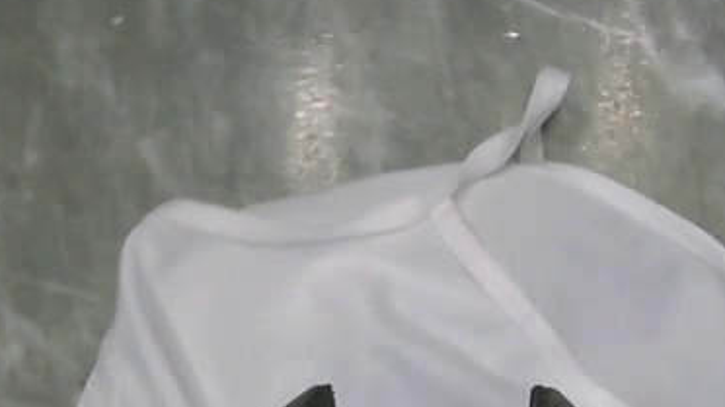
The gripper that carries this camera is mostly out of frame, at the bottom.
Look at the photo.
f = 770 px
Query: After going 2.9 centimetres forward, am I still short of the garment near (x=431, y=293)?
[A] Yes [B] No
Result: [A] Yes
